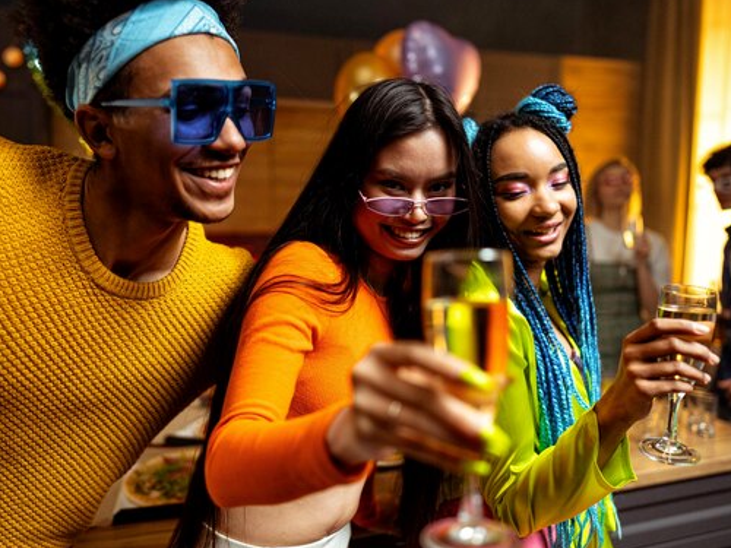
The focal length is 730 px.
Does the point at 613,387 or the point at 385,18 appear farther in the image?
the point at 385,18

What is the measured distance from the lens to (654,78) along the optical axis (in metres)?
5.50

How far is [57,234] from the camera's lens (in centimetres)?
109

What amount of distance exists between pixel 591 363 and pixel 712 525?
905 millimetres

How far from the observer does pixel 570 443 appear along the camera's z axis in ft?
3.63

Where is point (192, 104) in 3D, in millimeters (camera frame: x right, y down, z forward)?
(-222, -217, 927)

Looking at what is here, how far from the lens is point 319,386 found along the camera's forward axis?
1.06 meters

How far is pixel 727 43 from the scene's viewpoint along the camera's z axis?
494 cm

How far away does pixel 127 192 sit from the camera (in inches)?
42.4

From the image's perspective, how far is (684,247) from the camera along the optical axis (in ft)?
17.2

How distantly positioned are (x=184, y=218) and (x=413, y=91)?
0.43 m

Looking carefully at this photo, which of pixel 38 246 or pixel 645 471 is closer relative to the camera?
pixel 38 246

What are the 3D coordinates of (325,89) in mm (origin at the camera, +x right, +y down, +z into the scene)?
(-264, -1203, 4767)

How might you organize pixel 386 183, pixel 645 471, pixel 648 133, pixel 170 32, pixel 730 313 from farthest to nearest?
1. pixel 648 133
2. pixel 730 313
3. pixel 645 471
4. pixel 386 183
5. pixel 170 32

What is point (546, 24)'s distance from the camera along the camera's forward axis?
19.8 feet

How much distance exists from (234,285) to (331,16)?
4524mm

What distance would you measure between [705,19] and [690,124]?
718 mm

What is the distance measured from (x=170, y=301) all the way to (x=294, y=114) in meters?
3.62

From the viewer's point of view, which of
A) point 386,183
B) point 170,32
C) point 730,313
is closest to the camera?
point 170,32

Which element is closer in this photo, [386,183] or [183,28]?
[183,28]

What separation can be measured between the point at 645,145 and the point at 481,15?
1.61m

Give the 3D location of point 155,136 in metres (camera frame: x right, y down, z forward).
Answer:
(-0.28, -0.18, 0.96)

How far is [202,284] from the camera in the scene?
1215 millimetres
